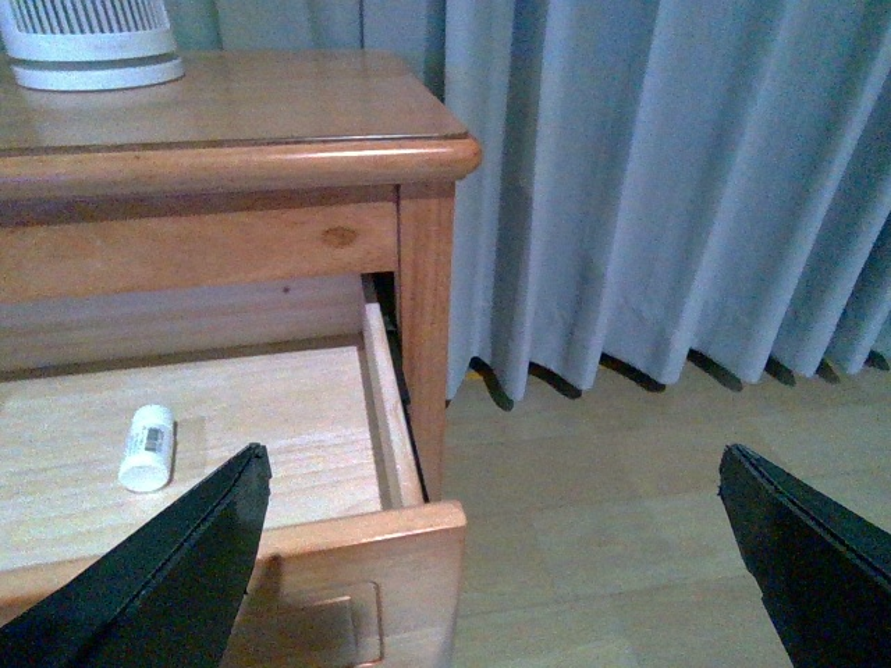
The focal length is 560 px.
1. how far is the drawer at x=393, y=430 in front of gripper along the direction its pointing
around 16.8 centimeters
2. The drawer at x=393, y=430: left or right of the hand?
left
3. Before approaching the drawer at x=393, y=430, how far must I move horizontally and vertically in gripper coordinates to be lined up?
3.8 centimeters to the left, then 13.0 centimeters down
